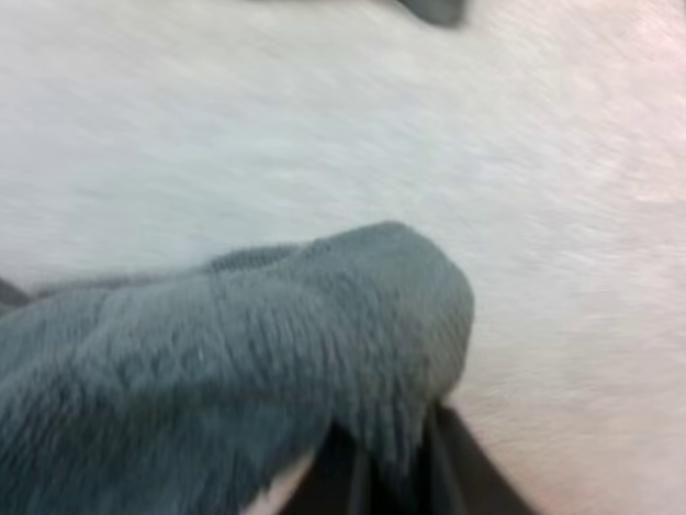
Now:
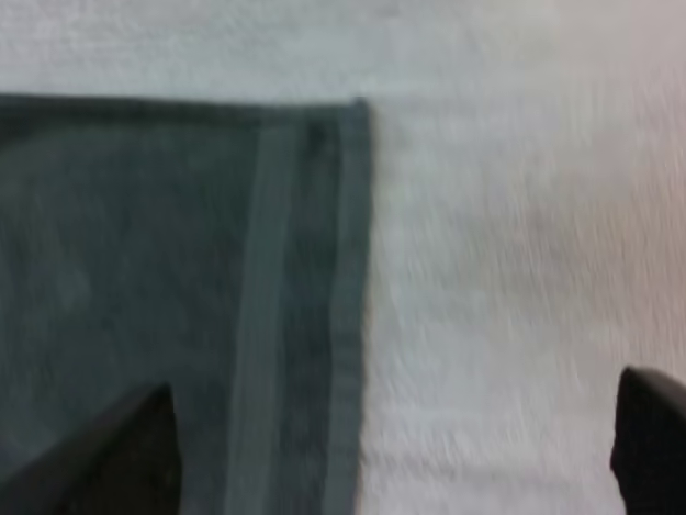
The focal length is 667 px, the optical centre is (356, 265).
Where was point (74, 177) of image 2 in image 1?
out of view
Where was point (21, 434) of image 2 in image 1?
out of view
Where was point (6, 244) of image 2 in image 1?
out of view
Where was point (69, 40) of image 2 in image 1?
out of view
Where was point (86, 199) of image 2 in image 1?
out of view
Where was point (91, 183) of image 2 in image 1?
out of view
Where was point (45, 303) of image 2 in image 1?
out of view
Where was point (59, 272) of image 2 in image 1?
out of view
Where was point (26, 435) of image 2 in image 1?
out of view
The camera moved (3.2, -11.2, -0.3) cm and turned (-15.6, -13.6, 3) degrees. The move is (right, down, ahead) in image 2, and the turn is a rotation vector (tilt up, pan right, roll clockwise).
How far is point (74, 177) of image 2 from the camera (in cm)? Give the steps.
In image 1: out of view, so can't triangulate
Depth ~ 40.0 cm
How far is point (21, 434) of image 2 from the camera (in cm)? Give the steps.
In image 1: out of view, so can't triangulate
Depth ~ 38.8 cm
